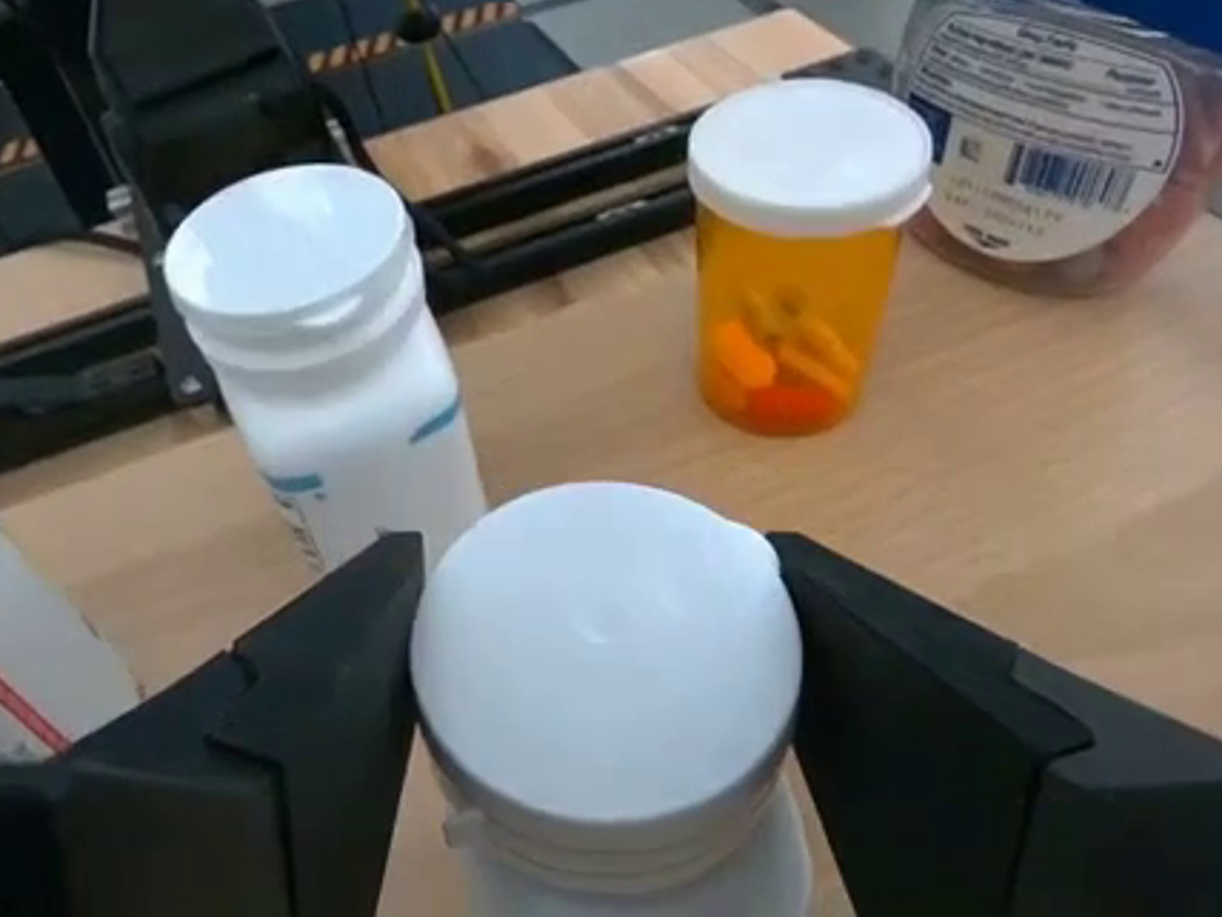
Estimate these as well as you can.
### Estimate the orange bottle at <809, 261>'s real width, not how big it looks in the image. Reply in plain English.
The orange bottle at <809, 261> is approximately 3.9 centimeters in width.

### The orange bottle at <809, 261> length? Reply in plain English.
Taking its longest dimension, the orange bottle at <809, 261> measures about 7.7 centimeters.

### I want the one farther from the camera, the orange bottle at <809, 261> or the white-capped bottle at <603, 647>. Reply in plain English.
Of the orange bottle at <809, 261> and the white-capped bottle at <603, 647>, the one farther from the camera is the orange bottle.

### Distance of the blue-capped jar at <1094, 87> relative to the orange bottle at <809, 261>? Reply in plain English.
The real-world distance between the orange bottle at <809, 261> and the blue-capped jar is approximately 7.9 centimeters.

